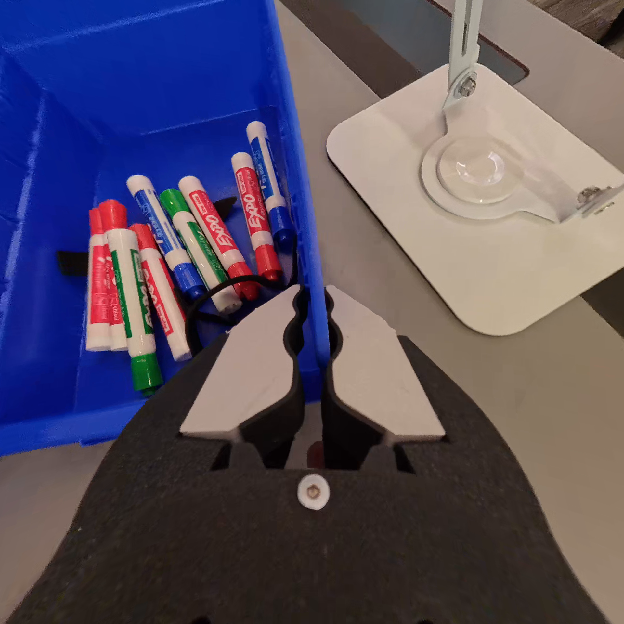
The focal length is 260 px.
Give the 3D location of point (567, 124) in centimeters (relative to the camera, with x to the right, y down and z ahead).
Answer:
(21.2, -15.5, 21.7)

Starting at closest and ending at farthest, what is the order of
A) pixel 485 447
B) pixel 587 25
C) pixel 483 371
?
pixel 485 447 → pixel 483 371 → pixel 587 25

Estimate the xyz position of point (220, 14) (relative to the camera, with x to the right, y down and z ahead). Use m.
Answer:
(-0.068, -0.221, 0.195)

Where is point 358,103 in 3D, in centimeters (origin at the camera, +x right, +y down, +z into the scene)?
(4.5, -20.0, 25.1)

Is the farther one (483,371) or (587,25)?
(587,25)

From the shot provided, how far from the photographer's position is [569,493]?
0.15 m

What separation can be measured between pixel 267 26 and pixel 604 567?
0.38m

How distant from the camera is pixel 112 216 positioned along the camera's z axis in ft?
0.67

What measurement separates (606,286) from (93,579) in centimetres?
27.9

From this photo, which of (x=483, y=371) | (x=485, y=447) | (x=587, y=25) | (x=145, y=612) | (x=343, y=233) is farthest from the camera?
(x=587, y=25)

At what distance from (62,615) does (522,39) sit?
17.16 inches

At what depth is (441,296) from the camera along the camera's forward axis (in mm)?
191

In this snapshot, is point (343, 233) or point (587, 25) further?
point (587, 25)

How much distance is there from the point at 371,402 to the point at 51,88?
0.34 meters

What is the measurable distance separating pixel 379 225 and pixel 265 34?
0.17 metres

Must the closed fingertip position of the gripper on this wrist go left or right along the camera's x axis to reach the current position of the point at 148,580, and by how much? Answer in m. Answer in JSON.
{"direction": "left", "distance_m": 0.025}

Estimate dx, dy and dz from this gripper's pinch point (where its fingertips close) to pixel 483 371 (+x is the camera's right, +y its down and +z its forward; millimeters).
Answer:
(114, 50, 32)

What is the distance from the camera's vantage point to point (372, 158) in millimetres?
227

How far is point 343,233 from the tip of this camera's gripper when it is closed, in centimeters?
9.3

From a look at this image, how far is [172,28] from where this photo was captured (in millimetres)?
198

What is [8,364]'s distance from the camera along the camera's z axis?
6.46 inches

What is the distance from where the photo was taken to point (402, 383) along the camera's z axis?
7.6 centimetres

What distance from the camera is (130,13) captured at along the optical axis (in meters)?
0.19

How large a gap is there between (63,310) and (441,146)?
326 mm

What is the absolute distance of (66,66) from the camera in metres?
0.21

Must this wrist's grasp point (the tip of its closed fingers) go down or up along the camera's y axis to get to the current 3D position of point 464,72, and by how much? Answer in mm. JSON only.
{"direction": "up", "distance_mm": 175}

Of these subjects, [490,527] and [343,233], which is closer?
[490,527]
